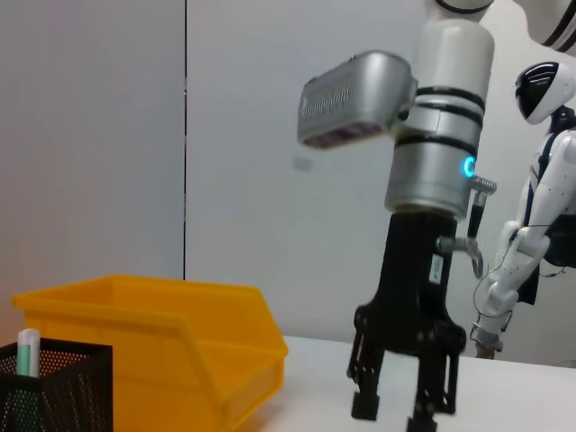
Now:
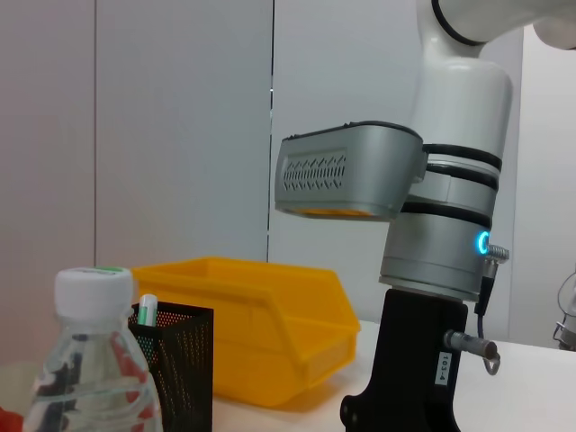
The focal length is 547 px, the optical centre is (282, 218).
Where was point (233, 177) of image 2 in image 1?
[143, 185]
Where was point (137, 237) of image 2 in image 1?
[25, 256]
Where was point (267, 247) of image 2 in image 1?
[184, 260]
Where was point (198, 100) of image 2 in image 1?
[100, 97]
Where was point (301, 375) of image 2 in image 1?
[222, 416]
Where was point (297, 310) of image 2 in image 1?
[217, 335]
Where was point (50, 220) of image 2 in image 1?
out of view
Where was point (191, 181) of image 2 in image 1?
[92, 189]
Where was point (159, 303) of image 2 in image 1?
[43, 341]
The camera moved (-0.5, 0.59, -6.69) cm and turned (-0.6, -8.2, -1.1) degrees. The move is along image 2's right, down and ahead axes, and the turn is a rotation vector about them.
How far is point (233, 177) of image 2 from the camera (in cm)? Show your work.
Same point in image 1: (143, 185)
Lens distortion: small
Corrected for the turn = (143, 185) rotated by (0.6, 8.2, 1.1) degrees = (225, 178)
Shift in x = 225 - 233 = -8 px, too small to triangulate
Estimated depth ≈ 87.1 cm
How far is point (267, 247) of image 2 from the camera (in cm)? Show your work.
Same point in image 1: (184, 260)
Lens distortion: small
Corrected for the turn = (184, 260) rotated by (0.6, 8.2, 1.1) degrees = (263, 253)
Shift in y = 253 - 247 = 6 px, too small to triangulate
Estimated depth ≈ 98.1 cm
